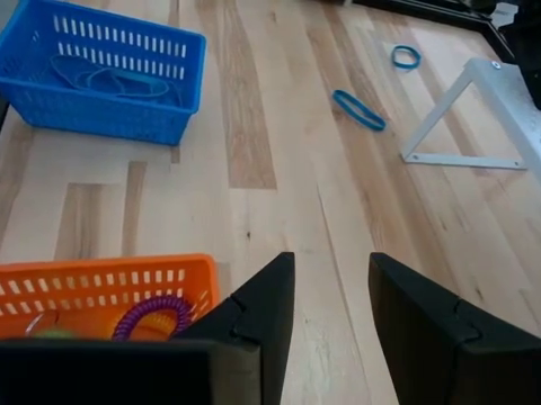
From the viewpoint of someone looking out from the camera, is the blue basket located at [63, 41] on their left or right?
left
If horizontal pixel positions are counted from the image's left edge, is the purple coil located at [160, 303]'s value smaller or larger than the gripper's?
smaller
